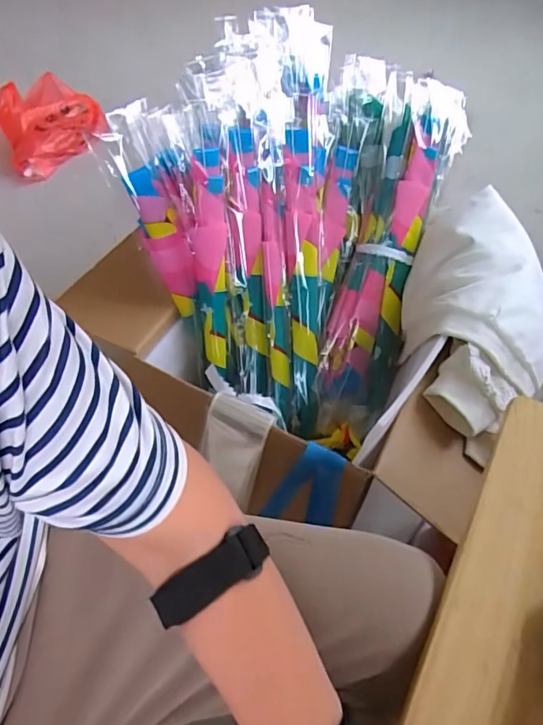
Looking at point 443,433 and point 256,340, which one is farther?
point 256,340

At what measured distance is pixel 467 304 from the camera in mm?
745

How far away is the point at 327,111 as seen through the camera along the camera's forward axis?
88.8cm

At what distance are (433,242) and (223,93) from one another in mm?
433

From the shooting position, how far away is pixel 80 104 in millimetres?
1655

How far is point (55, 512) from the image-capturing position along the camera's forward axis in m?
0.22

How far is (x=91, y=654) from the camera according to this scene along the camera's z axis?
1.179 feet

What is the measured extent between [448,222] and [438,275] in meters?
0.11

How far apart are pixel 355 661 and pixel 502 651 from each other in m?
0.11

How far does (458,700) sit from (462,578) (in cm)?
8.7

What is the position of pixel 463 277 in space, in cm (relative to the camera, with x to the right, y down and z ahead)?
(29.9, -13.5, 78.1)

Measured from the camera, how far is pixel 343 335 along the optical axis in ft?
2.97

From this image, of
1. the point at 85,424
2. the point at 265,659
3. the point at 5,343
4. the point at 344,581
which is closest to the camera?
the point at 5,343

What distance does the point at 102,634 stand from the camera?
367mm

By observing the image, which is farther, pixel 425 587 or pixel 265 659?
pixel 425 587

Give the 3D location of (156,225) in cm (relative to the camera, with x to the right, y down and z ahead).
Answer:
(-17.4, -20.9, 72.1)

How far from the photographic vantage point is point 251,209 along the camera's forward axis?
2.598 ft

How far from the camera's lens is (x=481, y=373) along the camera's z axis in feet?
2.29

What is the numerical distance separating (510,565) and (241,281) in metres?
0.56

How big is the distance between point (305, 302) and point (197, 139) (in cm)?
32.9

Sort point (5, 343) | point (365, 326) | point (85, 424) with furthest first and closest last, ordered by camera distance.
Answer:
point (365, 326)
point (85, 424)
point (5, 343)

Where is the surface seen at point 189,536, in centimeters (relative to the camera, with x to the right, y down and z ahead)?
(-4.4, 9.2, 26.3)

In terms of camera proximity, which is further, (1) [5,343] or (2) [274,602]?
(2) [274,602]
